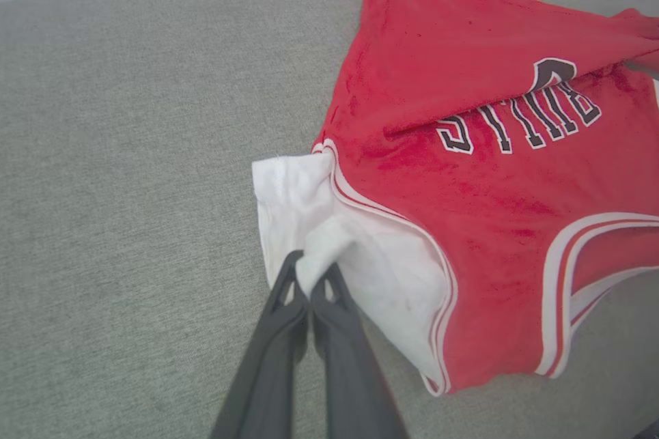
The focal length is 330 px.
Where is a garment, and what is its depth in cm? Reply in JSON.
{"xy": [515, 178], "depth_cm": 22.5}
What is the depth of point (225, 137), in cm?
21.8
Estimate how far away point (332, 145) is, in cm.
21.7
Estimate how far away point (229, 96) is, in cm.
23.4
